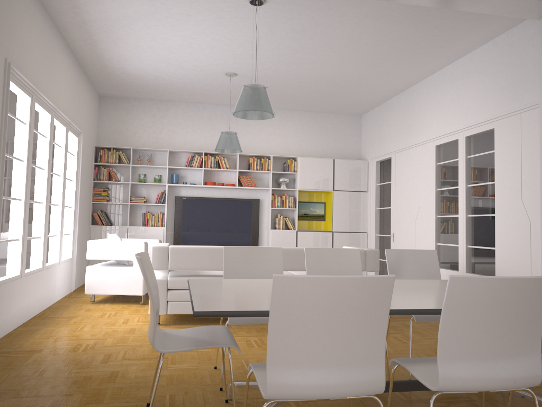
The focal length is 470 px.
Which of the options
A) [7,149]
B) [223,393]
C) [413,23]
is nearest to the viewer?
[223,393]

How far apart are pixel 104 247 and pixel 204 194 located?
320 centimetres

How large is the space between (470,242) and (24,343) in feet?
17.5

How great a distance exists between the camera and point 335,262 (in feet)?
12.6

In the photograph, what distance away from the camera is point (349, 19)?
214 inches

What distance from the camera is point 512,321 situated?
1.90m

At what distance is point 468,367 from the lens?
1.88 metres

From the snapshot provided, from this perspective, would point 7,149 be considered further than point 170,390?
Yes

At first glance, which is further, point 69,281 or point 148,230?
point 148,230

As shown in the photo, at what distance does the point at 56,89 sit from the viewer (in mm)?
5914

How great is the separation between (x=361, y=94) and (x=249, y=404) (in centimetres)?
664

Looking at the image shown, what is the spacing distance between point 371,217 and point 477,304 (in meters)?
7.60

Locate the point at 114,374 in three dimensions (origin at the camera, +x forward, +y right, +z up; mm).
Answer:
(3390, -1134, -1304)

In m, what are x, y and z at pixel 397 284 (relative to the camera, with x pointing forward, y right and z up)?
(3.21, 0.86, -0.62)

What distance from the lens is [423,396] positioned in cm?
311

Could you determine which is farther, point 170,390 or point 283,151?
point 283,151

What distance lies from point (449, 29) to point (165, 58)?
3887 mm

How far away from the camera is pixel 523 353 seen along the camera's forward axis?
1.94 metres

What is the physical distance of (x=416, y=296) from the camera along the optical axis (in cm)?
265

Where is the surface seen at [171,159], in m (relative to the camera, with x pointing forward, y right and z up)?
(9.17, -1.95, 0.66)

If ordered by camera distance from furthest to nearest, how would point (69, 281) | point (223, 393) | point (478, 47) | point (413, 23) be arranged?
1. point (69, 281)
2. point (478, 47)
3. point (413, 23)
4. point (223, 393)

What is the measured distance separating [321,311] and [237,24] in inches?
184

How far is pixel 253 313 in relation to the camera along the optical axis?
2083 mm
